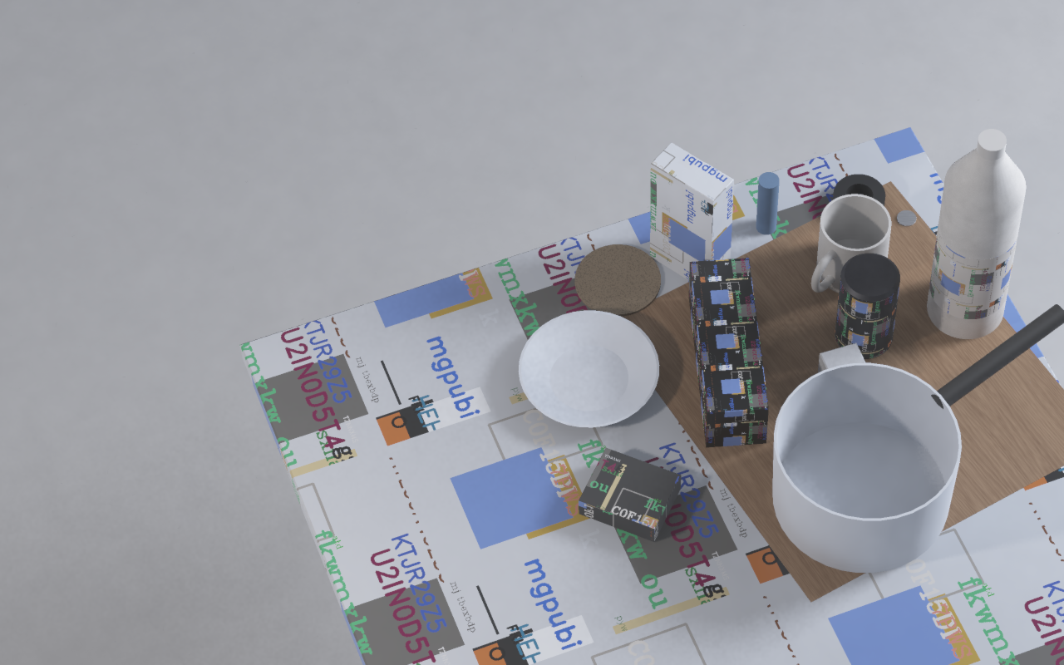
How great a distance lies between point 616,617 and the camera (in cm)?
316.4

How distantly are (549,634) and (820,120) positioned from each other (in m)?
1.51

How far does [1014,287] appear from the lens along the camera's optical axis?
13.996 ft

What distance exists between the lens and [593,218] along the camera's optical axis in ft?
14.30

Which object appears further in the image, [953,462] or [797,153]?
[797,153]

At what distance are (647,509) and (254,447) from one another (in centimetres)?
107.6

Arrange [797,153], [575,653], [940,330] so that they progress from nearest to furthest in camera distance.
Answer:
[575,653] → [940,330] → [797,153]

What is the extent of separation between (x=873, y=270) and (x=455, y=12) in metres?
1.48

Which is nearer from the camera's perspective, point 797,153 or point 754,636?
point 754,636

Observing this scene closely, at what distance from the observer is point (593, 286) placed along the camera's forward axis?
340.6cm

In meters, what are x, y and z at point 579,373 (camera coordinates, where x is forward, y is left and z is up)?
(3.338, -0.054, -0.047)

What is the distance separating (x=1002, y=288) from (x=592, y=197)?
1179mm

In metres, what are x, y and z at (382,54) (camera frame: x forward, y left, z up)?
(4.548, 0.231, 0.430)

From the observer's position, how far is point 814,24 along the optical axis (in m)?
4.56

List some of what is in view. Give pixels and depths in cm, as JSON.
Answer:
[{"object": "cylinder", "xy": [767, 203], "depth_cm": 339.5}, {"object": "mug", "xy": [849, 236], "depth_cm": 342.9}]

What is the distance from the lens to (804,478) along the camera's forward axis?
3.25 m

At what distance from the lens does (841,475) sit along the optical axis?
3.25m

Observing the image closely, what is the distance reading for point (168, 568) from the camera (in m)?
4.04
